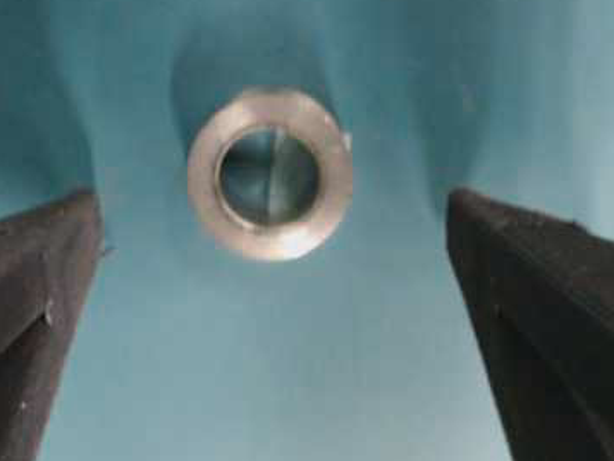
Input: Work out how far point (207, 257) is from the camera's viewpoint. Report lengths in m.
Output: 0.150m
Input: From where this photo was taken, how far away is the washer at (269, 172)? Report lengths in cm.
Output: 14.7cm
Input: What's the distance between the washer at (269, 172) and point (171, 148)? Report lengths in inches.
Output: 0.5in
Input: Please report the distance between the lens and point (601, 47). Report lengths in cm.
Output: 14.4cm
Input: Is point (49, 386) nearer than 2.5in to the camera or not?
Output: no
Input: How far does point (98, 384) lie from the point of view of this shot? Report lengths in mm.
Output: 155mm
